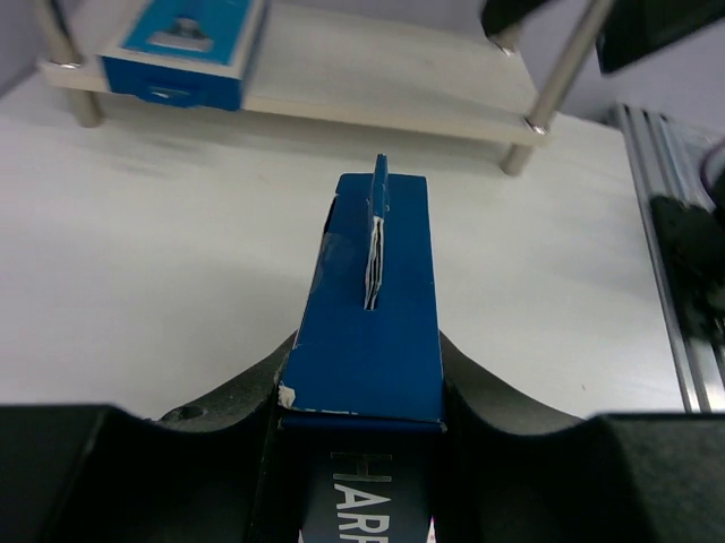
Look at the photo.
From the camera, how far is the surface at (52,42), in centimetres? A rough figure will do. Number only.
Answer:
38
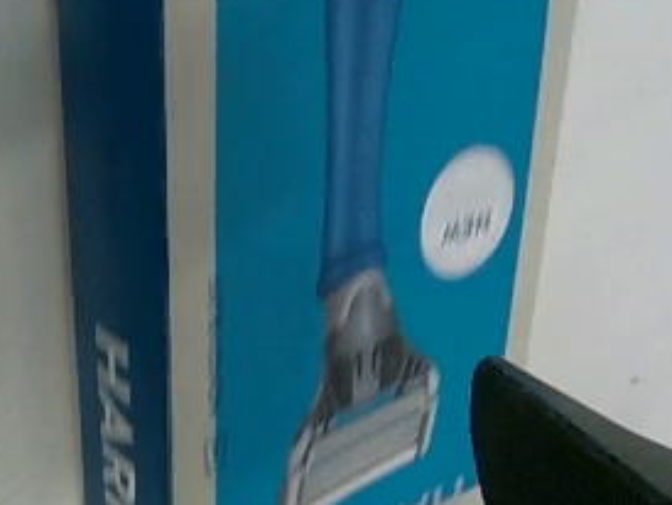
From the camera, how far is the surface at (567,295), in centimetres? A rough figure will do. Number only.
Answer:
33
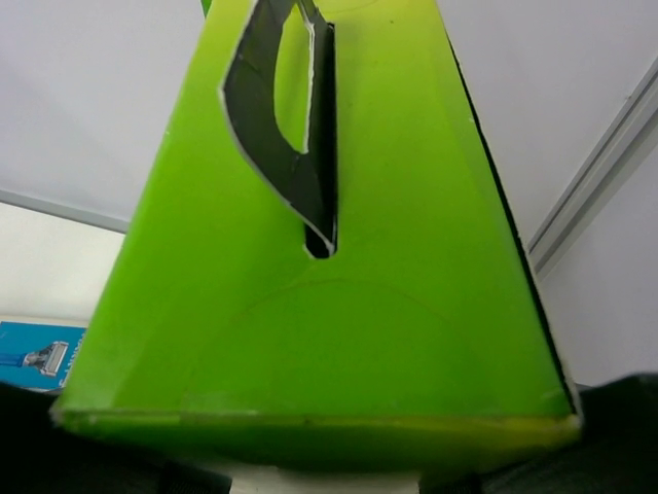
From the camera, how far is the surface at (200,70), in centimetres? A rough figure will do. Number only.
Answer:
8
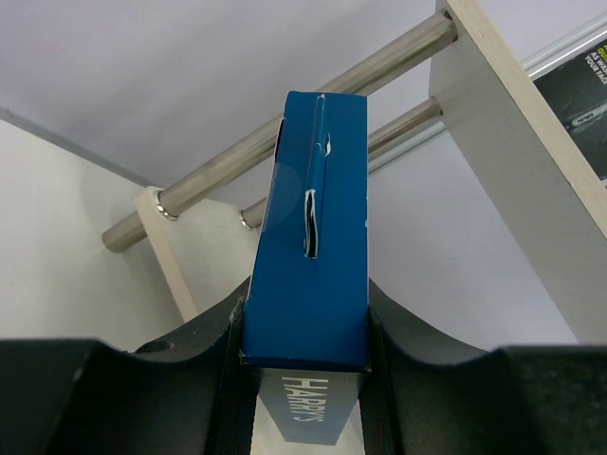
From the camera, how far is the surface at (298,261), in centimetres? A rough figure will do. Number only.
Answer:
11
